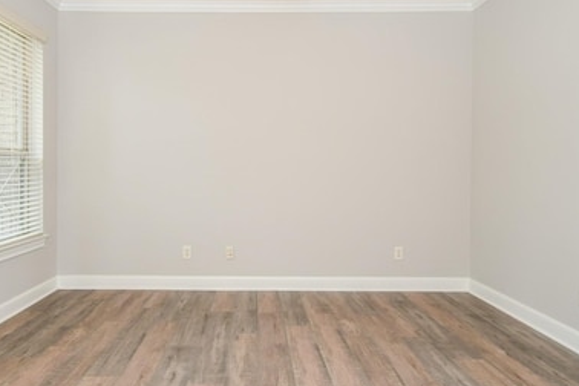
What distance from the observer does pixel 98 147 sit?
13.2 ft

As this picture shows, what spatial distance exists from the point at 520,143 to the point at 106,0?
3.81 m

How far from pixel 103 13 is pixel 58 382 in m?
3.23

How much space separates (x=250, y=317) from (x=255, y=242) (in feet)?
3.02

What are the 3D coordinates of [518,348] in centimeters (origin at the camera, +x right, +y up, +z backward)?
(145, -99, -295)

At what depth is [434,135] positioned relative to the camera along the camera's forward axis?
4.22 meters

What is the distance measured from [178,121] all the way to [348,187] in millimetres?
1744

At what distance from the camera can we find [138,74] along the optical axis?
13.2 ft

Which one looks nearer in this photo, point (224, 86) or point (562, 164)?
point (562, 164)

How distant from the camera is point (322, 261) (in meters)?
4.23

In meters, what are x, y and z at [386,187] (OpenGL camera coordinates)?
(0.92, 0.06, -4.23)

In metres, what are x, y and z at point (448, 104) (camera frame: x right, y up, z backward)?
(1.50, 0.85, -4.21)

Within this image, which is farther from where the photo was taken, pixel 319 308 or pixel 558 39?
pixel 319 308

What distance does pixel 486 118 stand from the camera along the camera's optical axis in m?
3.97

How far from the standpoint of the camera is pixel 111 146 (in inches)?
159

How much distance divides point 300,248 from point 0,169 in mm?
2623

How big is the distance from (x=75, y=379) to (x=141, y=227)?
6.22ft

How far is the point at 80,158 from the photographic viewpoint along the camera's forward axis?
403 cm

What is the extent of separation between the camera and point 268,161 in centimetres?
416

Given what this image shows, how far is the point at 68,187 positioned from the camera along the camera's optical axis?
159 inches

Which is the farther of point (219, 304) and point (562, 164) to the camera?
point (219, 304)
